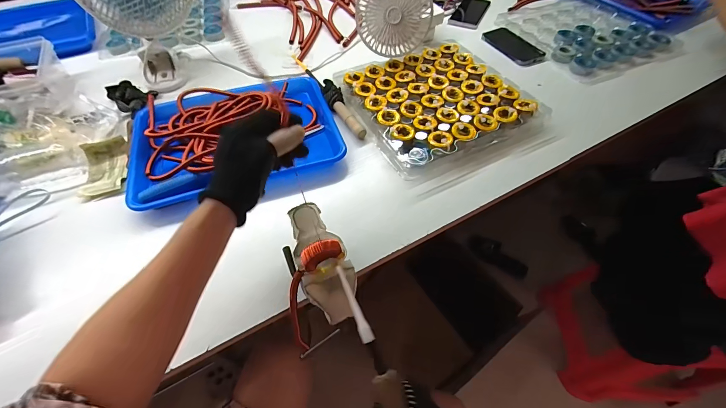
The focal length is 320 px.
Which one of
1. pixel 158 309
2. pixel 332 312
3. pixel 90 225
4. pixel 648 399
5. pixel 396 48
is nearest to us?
pixel 158 309

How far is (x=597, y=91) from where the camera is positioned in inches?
25.95

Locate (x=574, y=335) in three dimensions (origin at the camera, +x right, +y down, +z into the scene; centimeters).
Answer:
(63.8, 39.7, 97.7)

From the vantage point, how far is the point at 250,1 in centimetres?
93.1

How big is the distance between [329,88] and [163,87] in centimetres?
35.9

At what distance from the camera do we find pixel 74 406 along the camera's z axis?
21.6 cm

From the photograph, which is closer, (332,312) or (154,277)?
(154,277)

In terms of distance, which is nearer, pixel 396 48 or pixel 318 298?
pixel 318 298

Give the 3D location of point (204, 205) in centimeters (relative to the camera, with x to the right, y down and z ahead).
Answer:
(-15.0, 0.2, 30.5)

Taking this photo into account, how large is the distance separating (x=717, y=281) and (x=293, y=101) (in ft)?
3.092

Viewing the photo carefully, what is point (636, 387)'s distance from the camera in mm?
989

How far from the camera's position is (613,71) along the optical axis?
2.220 feet

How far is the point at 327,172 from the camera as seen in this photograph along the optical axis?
53.8 cm

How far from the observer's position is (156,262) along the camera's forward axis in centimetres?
28.4

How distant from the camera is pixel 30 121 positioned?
0.508m

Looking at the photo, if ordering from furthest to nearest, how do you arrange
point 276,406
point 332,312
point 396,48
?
point 396,48
point 276,406
point 332,312

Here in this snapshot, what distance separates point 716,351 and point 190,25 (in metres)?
1.375

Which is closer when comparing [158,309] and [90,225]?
[158,309]

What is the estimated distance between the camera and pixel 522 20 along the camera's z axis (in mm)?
829

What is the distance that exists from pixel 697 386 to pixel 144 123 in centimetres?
150.5

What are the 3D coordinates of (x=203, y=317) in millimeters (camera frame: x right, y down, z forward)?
(-382, 272, 775)

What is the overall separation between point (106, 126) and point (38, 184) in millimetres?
138
